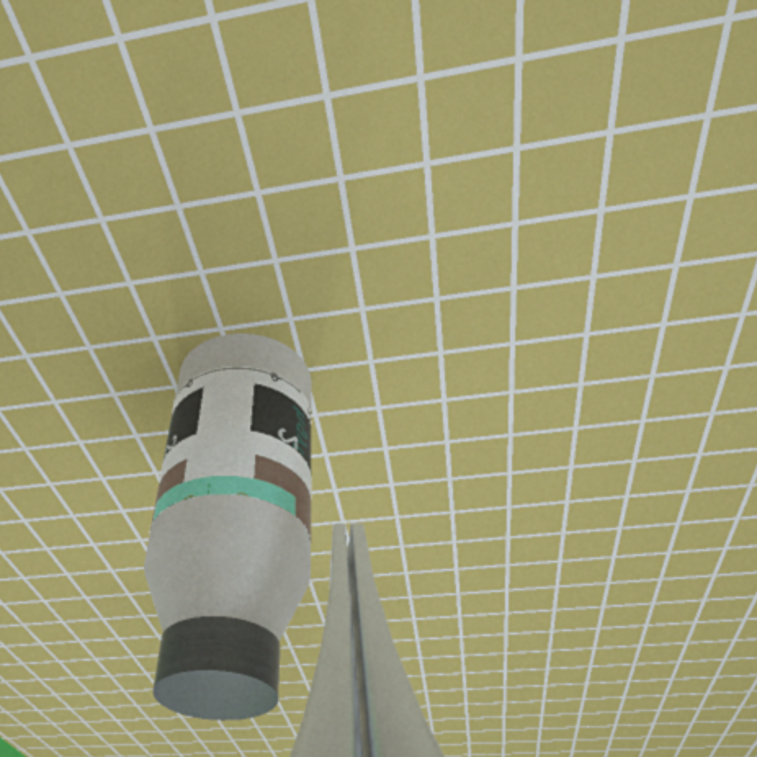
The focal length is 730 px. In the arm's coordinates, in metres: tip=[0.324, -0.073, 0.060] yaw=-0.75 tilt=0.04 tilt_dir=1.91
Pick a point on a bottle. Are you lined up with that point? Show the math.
Bottle: at (231, 527)
Where the gripper would land: (335, 218)
Offset right in the picture ≈ -0.026 m
Offset up in the picture ≈ -0.043 m
Picture right, in the arm's axes = (cos(yaw), sin(yaw)) = (cos(-0.75), sin(-0.75)) = (0.732, -0.682)
Picture up, in the arm's axes = (-sin(yaw), cos(yaw)) = (0.682, 0.732)
Move = offset right × picture right + offset up × picture up = -0.026 × (0.732, -0.682) + (-0.043) × (0.682, 0.732) = (-0.048, -0.014) m
Target = tip + move = (0.324, -0.073) + (-0.048, -0.014) = (0.276, -0.087) m
Length of the move = √((-0.048)² + (-0.014)²) = 0.050 m
Lined up (within 0.02 m)? 0.050 ≥ 0.02, so no
